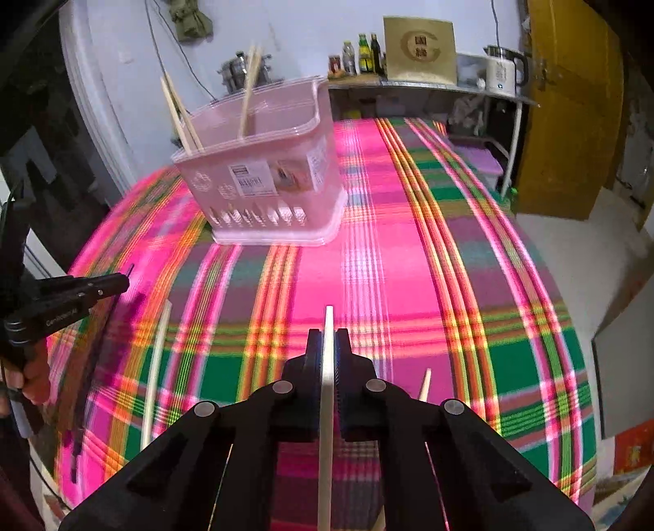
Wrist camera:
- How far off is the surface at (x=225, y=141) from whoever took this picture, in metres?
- 0.21 metres
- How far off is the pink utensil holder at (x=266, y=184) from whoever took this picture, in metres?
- 0.20 metres
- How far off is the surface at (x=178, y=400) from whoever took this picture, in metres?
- 0.15 metres
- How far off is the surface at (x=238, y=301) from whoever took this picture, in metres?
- 0.21 metres
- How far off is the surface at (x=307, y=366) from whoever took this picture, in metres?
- 0.09 metres
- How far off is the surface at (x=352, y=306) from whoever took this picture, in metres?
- 0.18 metres
